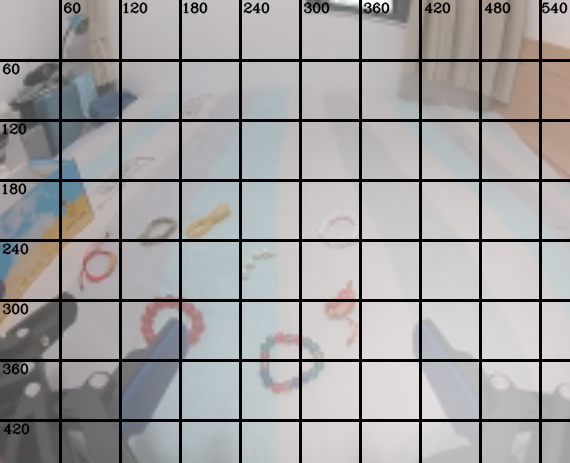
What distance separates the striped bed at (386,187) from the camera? 0.528 m
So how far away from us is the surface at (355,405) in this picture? 0.208 m
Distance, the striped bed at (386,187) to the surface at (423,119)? 0.710 m
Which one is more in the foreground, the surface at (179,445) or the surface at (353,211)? the surface at (179,445)
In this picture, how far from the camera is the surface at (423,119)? 0.993 m
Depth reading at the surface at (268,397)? 0.217 m
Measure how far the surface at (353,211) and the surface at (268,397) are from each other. 0.323 m
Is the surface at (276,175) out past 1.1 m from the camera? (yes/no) no
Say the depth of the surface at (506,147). 0.843 m
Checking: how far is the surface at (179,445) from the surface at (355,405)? 0.162 m
